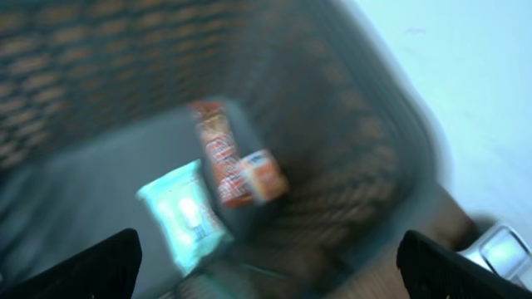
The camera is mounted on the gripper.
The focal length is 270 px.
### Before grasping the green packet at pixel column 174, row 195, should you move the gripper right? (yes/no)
No.

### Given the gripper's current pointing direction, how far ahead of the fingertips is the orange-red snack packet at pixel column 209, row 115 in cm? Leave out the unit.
34

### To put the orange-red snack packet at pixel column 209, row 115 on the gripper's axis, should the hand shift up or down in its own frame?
down

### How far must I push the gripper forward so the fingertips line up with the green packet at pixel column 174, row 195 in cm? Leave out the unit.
22

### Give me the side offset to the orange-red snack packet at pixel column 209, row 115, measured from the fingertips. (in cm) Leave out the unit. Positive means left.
9

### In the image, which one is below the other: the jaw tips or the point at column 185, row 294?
The point at column 185, row 294.

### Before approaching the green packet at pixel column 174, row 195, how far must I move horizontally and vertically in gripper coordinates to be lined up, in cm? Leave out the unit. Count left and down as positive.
(12, 14)

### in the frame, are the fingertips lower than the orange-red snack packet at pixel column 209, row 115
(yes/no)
Yes.

